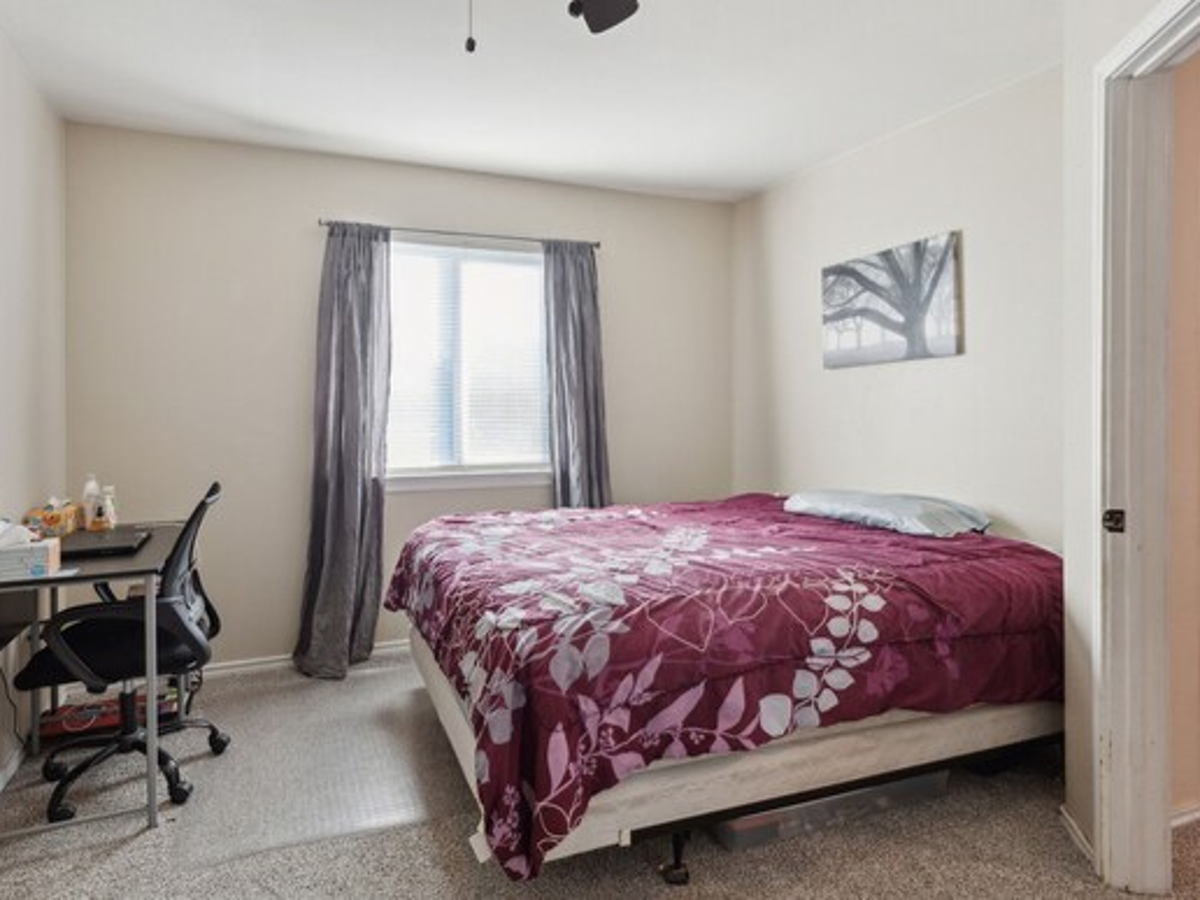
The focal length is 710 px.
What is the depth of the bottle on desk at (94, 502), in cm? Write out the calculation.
Edge pixels: (89, 474), (96, 530)
Physical size ~ 23.3 cm
Size in the image = sqrt((96 - 89)**2 + (530 - 474)**2) = 56 px
Distance = focal length * physical size / size in the image = 710 * 23.3 / 56 = 295.4 cm
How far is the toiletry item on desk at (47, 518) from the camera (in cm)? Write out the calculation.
Edge pixels: (22, 518), (79, 518)
Physical size ~ 21.4 cm
Size in the image = 79 - 22 = 57 px
Distance = focal length * physical size / size in the image = 710 * 21.4 / 57 = 266.6 cm
